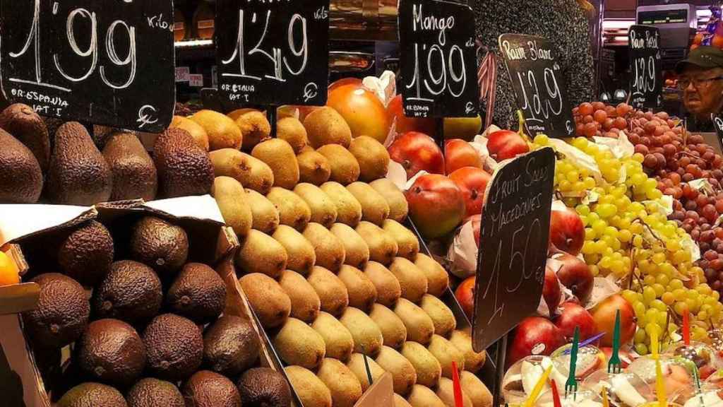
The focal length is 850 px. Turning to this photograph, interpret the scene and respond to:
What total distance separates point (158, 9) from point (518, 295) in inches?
39.4

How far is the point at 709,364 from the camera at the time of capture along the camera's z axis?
2.07 meters

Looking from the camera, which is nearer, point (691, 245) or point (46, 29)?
point (46, 29)

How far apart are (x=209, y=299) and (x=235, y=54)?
0.76m

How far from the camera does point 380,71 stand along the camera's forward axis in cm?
751

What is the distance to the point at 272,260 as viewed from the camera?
187 centimetres

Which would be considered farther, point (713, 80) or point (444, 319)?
point (713, 80)

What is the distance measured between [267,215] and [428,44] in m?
1.04

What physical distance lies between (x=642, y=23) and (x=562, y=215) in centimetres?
1048

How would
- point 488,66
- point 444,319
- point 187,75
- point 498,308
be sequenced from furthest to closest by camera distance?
point 187,75, point 488,66, point 444,319, point 498,308

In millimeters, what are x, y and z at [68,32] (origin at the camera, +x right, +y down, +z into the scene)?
(-564, -328, 1636)

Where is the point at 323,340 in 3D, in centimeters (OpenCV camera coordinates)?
(-8, 30, 187)

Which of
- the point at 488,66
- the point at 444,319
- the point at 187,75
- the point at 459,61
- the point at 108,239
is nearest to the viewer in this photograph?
the point at 108,239

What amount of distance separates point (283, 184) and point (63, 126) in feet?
2.11

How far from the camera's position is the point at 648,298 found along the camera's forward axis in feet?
9.53

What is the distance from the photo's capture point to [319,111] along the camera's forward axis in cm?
239

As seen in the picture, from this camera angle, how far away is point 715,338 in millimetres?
2721

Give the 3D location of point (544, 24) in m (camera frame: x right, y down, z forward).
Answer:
(0.83, -0.81, 3.86)

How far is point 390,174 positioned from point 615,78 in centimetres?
942

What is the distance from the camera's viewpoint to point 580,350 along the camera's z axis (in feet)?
6.69

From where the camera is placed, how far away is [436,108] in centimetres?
275

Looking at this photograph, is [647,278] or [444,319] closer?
[444,319]

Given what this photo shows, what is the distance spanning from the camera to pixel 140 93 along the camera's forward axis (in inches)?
69.6
